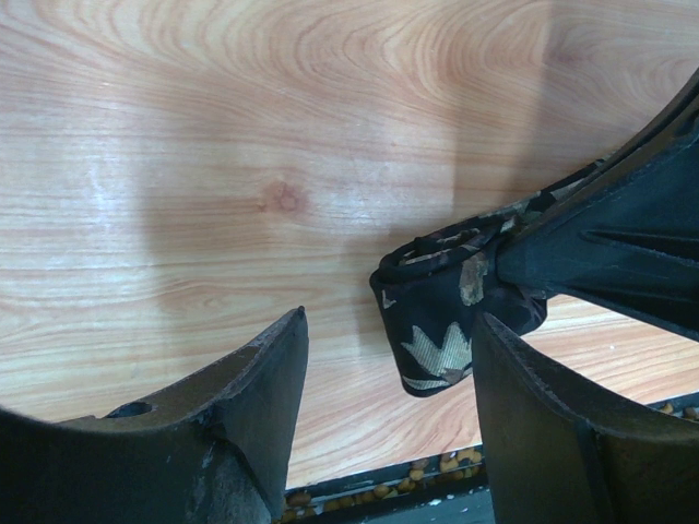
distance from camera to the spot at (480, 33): 7 in
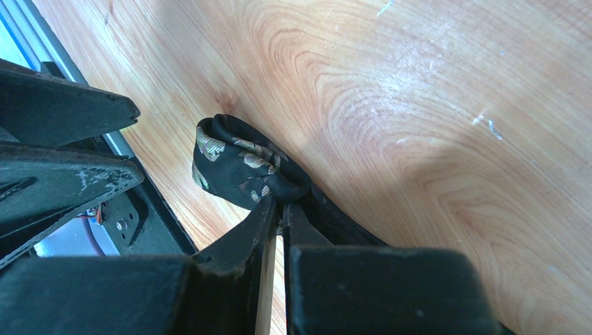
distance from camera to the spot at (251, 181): 6 in
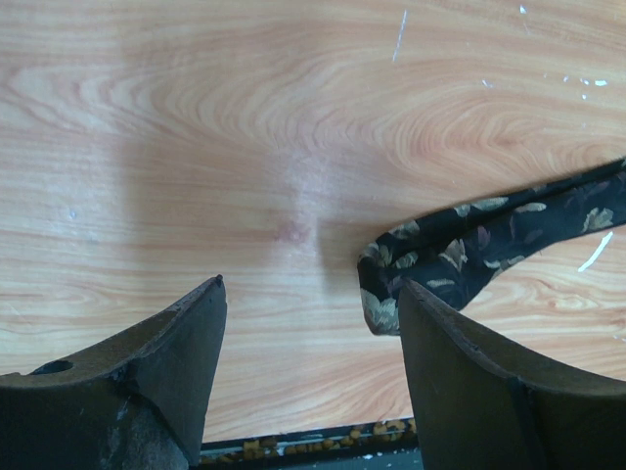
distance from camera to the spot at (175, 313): 4 in
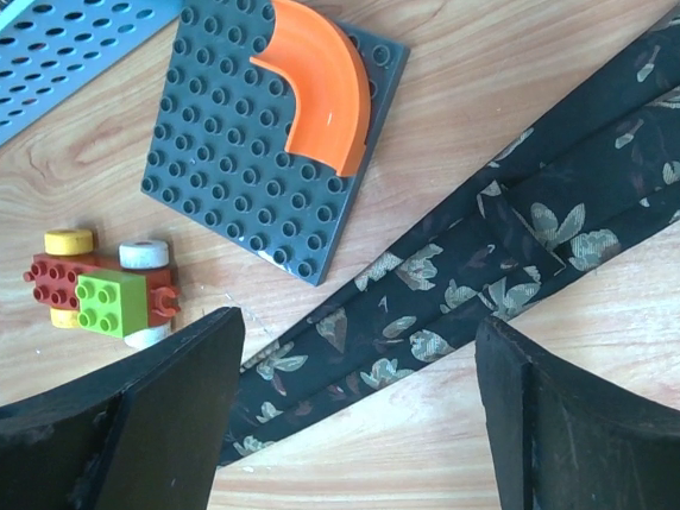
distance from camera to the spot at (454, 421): 10 in
